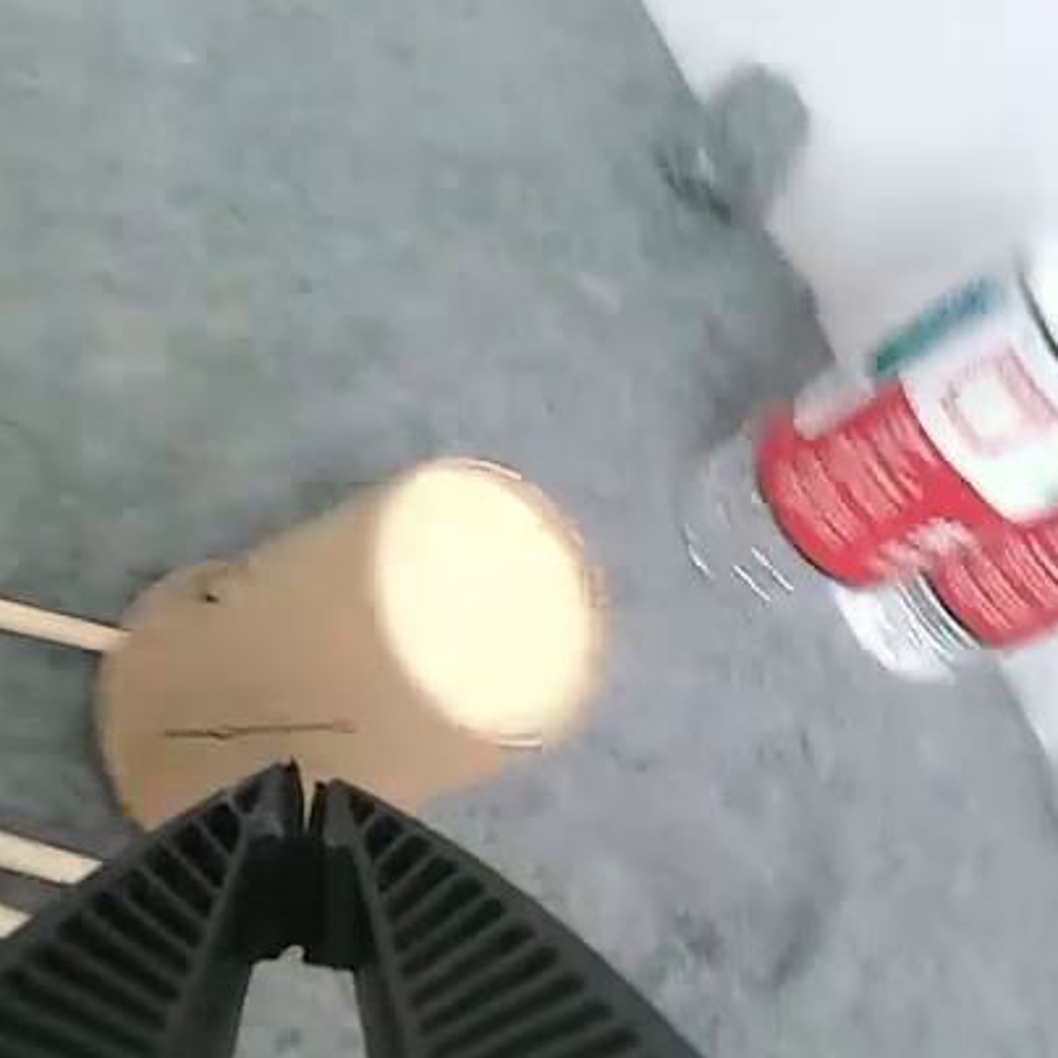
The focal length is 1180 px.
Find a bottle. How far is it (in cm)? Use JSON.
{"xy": [1035, 383], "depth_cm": 28.5}
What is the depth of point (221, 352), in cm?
29.6
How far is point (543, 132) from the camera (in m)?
0.397
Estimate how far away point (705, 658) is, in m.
0.346
